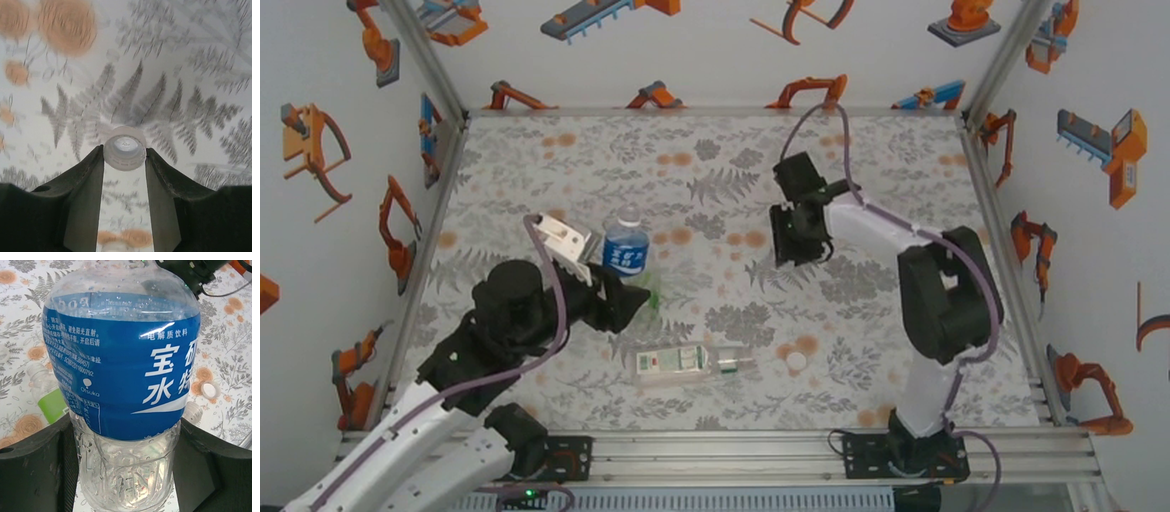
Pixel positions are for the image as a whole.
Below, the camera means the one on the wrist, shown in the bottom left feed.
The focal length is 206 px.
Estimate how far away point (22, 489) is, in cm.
6.4
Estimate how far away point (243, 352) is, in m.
0.508
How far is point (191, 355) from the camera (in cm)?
7.5
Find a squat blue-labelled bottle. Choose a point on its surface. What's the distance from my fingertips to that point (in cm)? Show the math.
Where the fingertips would meet: pixel (124, 412), depth ≈ 14.9 cm
Squat blue-labelled bottle: pixel (120, 365), depth ≈ 6.4 cm
Forward = object depth - fingertip depth = 6.4 - 14.9 = -8.5 cm
Right of the fingertips ≈ -0.2 cm
Down from the fingertips ≈ -2.5 cm
Distance = sqrt(forward^2 + right^2 + down^2) = sqrt((-8.5)^2 + (-0.2)^2 + (-2.5)^2) = 8.9 cm
